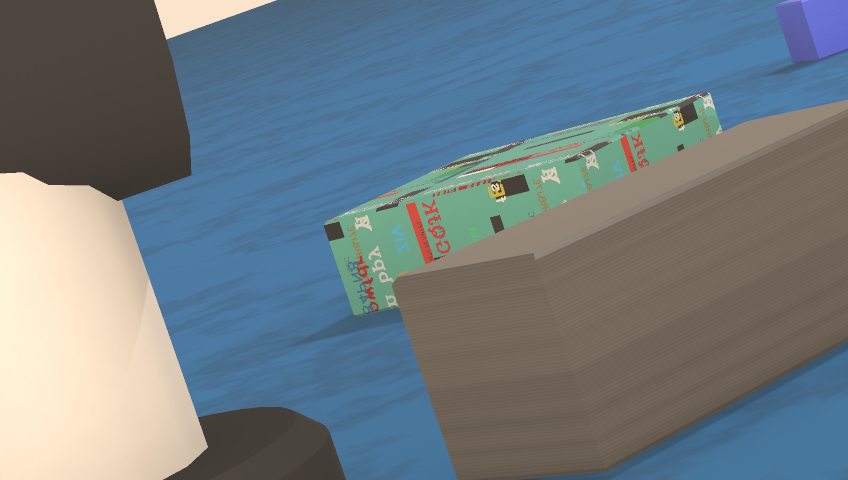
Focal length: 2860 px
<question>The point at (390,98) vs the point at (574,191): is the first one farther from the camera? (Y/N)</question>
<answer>Y.</answer>
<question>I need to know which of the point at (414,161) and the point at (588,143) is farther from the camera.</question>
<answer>The point at (414,161).</answer>
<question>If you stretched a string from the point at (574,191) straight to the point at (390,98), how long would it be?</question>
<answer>0.98m.</answer>
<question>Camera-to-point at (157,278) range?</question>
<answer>1.11m.</answer>
